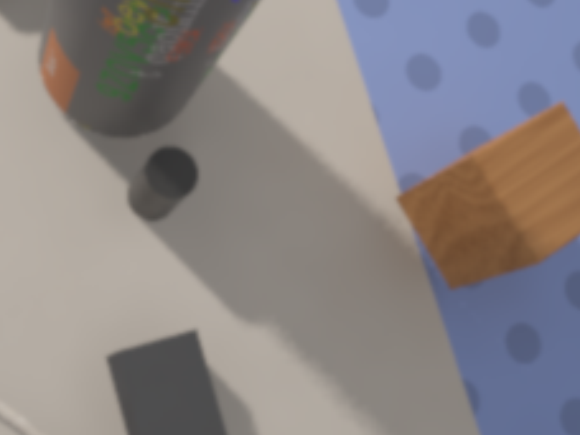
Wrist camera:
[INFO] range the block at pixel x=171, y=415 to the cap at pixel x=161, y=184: 3 inches
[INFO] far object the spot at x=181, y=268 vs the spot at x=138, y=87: The spot at x=181, y=268
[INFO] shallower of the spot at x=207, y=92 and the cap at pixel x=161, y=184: The cap at pixel x=161, y=184
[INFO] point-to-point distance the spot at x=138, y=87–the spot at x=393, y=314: 5 inches
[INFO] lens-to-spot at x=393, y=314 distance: 13 inches
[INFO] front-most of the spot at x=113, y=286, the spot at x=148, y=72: The spot at x=148, y=72
